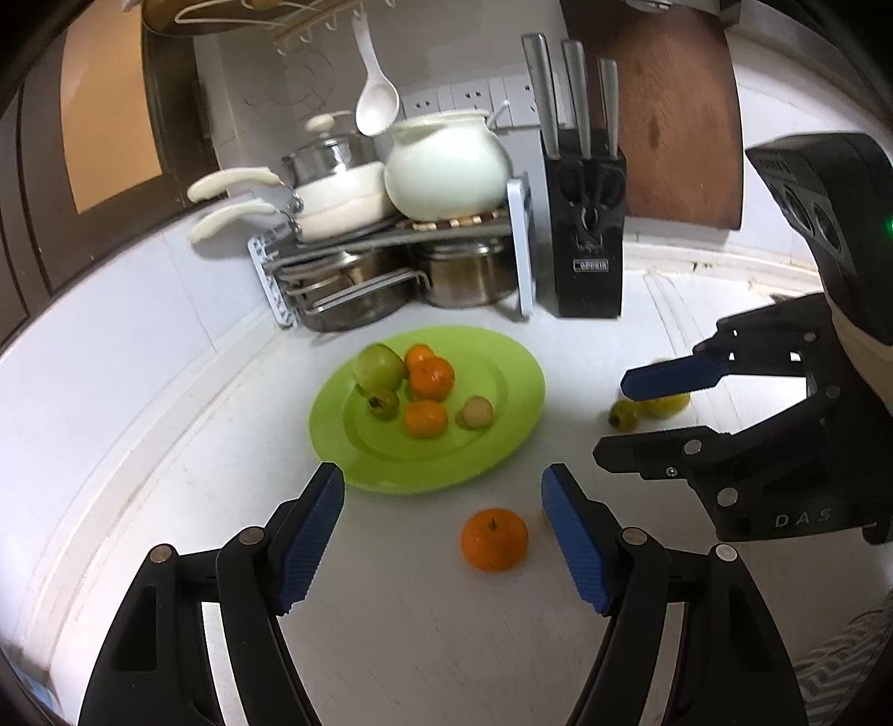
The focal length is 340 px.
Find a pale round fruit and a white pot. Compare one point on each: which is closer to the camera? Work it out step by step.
Pale round fruit: at (476, 412), depth ~ 27.6 cm
White pot: at (447, 168), depth ~ 31.5 cm
Comparison: 27.6 < 31.5
Closer to the camera: pale round fruit
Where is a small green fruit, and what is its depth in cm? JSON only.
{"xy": [624, 415], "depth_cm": 24.3}
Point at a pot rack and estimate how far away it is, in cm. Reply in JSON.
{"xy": [521, 247], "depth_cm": 34.3}
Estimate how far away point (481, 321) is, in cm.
43.8
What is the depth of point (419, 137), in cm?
30.2
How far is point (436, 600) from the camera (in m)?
0.182
